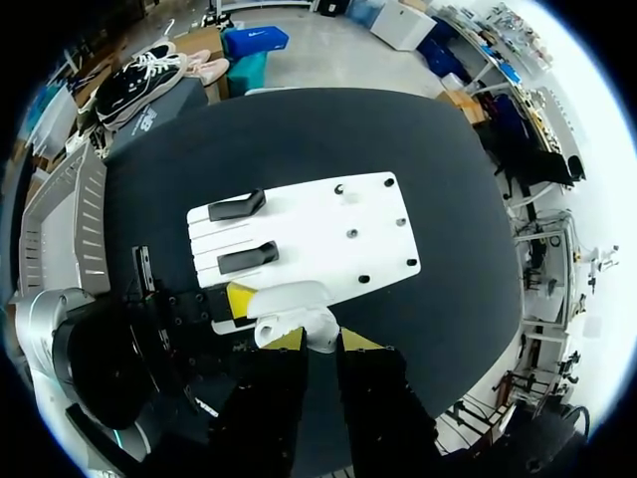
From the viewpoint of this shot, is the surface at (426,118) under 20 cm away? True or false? False.
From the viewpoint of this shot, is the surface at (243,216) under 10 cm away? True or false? False.
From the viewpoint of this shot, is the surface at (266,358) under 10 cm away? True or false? True.
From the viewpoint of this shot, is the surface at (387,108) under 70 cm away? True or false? True.
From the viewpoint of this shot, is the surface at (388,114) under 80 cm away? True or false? True.
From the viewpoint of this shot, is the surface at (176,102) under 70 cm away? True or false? True.
